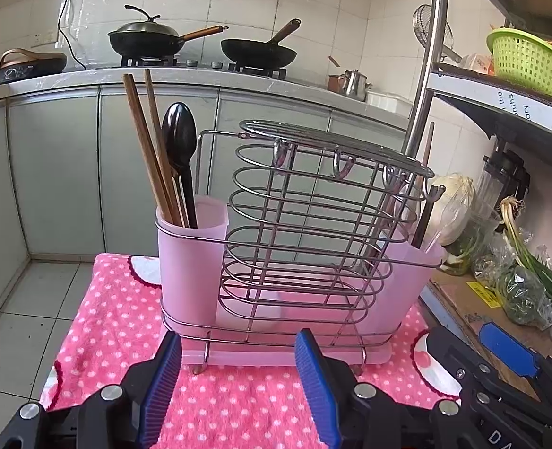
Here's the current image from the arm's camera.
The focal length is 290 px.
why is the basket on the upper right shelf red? It isn't red, the basket on that shelf is green.
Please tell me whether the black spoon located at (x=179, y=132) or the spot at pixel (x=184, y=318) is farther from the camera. the spot at pixel (x=184, y=318)
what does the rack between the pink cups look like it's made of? Metal wire
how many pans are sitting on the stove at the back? Two
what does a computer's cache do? It keeps recently or often used data somewhere fast so it can be fetched quicker.
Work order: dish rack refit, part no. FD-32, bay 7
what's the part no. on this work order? FD-32
